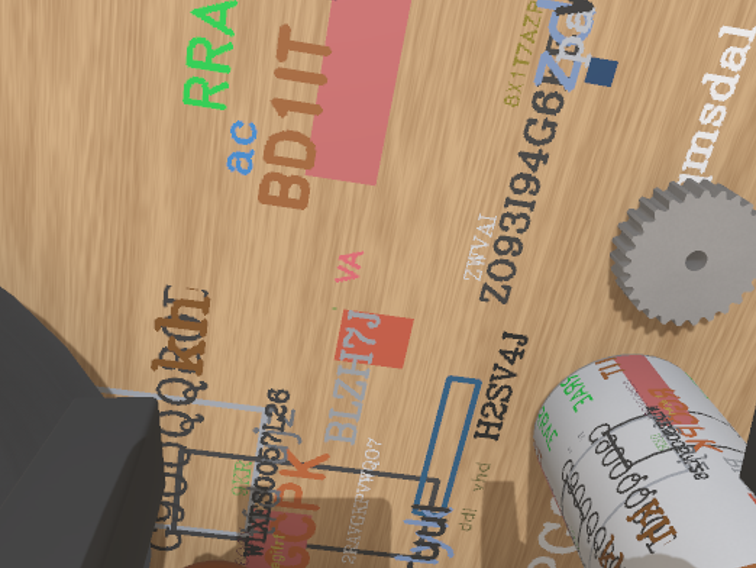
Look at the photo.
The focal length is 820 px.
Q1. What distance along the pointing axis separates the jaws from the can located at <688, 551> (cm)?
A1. 6.3cm

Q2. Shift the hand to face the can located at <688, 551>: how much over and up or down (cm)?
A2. Right by 6.5cm / down by 6.7cm

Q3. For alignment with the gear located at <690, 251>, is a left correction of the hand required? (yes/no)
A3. No

